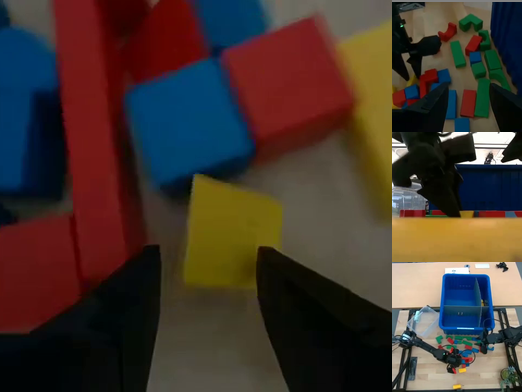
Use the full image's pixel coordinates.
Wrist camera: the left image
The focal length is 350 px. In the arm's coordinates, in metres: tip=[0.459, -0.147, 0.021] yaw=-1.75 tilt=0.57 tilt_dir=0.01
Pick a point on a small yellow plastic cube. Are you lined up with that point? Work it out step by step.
Small yellow plastic cube: pixel (231, 231)
Going straight down, the gripper lands at: (212, 260)
Offset right in the picture: about 0.006 m
Offset up in the picture: about 0.009 m
Picture right, in the arm's axes = (cos(yaw), sin(yaw)) = (cos(-1.75), sin(-1.75)) = (-0.178, -0.984)
Picture up, in the arm's axes = (-sin(yaw), cos(yaw)) = (0.984, -0.178)
Move = offset right * picture right + offset up * picture up = 0.006 * (-0.178, -0.984) + 0.009 * (0.984, -0.178) = (0.008, -0.008) m
New position = tip + move = (0.459, -0.147) + (0.008, -0.008) = (0.467, -0.155) m
Length of the move = sqrt(0.008^2 + (-0.008)^2) = 0.011 m
Lined up (within 0.02 m)? 0.011 < 0.02, so yes
